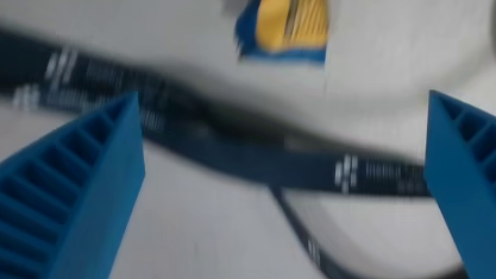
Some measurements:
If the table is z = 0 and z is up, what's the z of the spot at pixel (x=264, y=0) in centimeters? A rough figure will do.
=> 3 centimeters
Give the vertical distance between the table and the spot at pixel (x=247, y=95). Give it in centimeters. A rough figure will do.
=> 0 centimeters
